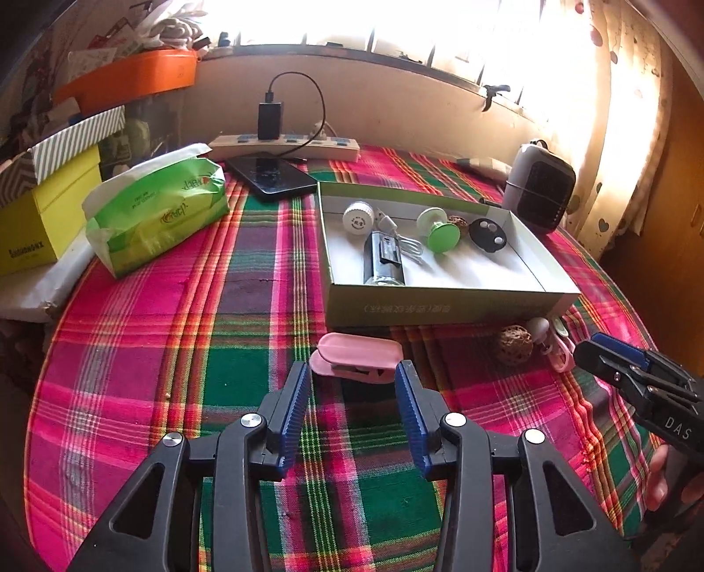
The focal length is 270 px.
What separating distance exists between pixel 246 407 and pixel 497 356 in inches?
6.17

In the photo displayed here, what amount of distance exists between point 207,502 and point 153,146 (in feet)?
1.70

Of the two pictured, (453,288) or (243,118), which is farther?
(243,118)

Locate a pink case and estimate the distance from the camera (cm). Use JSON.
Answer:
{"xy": [357, 359], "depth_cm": 12.9}

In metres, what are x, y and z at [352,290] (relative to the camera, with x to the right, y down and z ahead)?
(0.000, -0.005, 0.145)

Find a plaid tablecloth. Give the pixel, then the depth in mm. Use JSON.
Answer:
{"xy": [247, 308], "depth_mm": 167}

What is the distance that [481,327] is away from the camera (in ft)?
0.62

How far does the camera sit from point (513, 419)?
13.7cm

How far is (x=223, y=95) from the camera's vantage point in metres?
0.39

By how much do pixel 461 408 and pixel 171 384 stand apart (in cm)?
16.6

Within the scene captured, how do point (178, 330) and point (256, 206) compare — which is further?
point (256, 206)

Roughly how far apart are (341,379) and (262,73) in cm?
58.1

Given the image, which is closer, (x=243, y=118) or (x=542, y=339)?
(x=542, y=339)

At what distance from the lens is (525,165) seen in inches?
11.46

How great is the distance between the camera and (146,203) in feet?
0.56

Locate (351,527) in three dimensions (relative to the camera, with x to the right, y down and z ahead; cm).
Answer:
(0.0, 10.2, 9.0)

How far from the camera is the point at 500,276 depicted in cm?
24.2

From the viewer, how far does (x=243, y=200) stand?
0.870 feet

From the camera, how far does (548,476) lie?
0.05m
